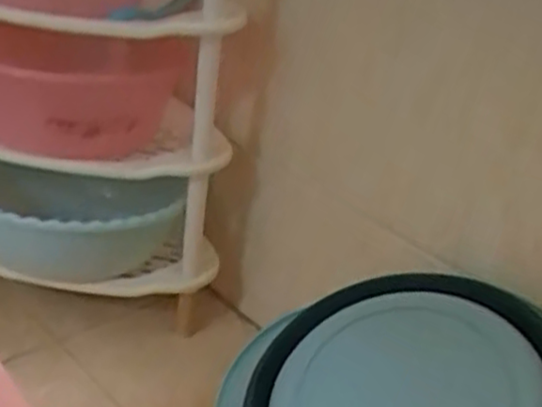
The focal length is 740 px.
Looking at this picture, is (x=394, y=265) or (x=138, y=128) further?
(x=138, y=128)

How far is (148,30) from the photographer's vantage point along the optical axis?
2.953ft

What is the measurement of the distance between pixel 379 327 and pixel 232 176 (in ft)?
1.358

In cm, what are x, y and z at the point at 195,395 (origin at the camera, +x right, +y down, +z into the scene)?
(-10.4, 26.4, 102.2)

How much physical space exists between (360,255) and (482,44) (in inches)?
19.29

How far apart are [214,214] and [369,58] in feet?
1.461

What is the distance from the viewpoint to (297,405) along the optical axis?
75.9cm

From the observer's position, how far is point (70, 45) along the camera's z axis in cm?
111.6

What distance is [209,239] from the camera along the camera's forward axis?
1216mm

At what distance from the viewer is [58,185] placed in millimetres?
1241

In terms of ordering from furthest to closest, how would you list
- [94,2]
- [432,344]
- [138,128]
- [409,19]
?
[138,128] > [94,2] > [432,344] > [409,19]

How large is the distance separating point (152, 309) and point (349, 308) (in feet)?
1.373

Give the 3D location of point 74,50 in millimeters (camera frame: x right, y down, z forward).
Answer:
(-297, -232, 1113)

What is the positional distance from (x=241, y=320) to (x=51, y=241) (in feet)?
1.082

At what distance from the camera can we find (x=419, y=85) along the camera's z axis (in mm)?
786

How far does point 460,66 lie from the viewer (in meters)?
0.645

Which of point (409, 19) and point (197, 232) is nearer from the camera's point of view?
point (409, 19)

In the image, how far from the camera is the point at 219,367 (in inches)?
41.82

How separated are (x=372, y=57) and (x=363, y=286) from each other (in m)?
0.273

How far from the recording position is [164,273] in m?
1.125

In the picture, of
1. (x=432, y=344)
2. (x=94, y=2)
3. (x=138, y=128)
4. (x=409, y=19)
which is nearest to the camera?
(x=409, y=19)

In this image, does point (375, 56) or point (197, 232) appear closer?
point (375, 56)

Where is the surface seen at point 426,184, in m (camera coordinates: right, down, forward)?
(0.190, -0.023, 0.906)
